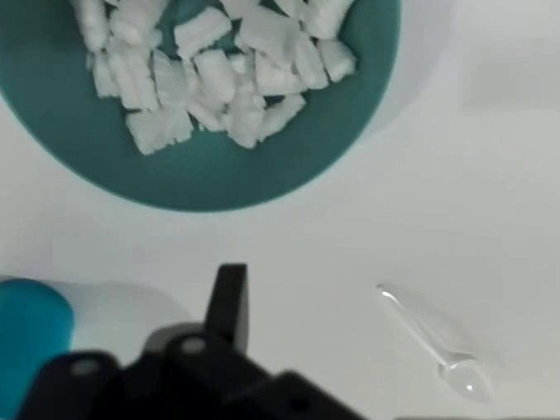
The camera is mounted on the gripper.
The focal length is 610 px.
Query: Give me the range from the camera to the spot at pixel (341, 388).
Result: Estimated at 18.4 in.
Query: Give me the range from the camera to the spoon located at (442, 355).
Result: Estimated at 17.7 in.
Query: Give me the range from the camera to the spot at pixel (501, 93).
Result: Estimated at 13.4 in.
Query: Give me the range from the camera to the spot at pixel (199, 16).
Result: Estimated at 12.3 in.
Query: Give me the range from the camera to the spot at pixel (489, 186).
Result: Estimated at 14.6 in.
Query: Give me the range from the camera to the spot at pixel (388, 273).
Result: Estimated at 16.0 in.
